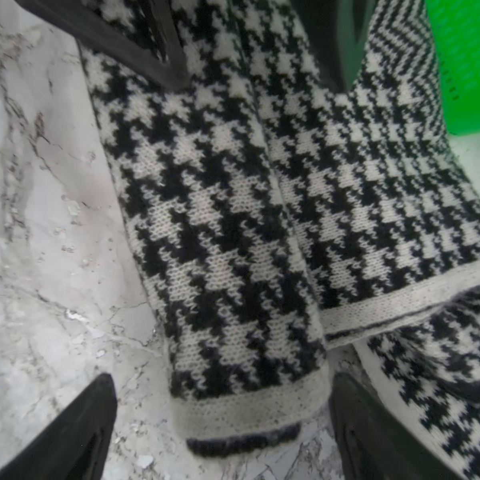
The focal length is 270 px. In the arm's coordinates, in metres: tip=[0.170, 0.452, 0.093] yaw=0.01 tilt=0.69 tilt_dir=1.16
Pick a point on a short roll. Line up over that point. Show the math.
Short roll: pixel (226, 207)
Where the gripper would land: (207, 379)
Offset right in the image ≈ 0.008 m
Offset up in the image ≈ 0.066 m
Image right, in the arm's axes = (cos(yaw), sin(yaw)) = (cos(0.01), sin(0.01)) = (1.000, 0.010)
Image up, in the arm's axes = (-sin(yaw), cos(yaw)) = (-0.010, 1.000)
Move = offset right × image right + offset up × image up = 0.008 × (1.000, 0.010) + 0.066 × (-0.010, 1.000) = (0.007, 0.066) m
Target = tip + move = (0.170, 0.452) + (0.007, 0.066) = (0.177, 0.518) m
Length of the move = √(0.007² + 0.066²) = 0.066 m
Lined up before moving (within 0.02 m)? 0.066 ≥ 0.02, so no
